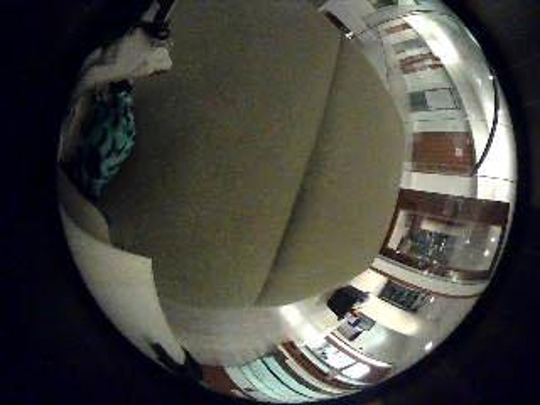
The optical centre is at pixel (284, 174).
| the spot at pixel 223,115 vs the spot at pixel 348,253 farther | The spot at pixel 348,253. |
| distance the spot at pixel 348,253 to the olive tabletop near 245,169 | 12.9 inches. |
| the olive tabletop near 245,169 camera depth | 5.2 inches. |
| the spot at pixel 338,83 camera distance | 7.7 inches. |
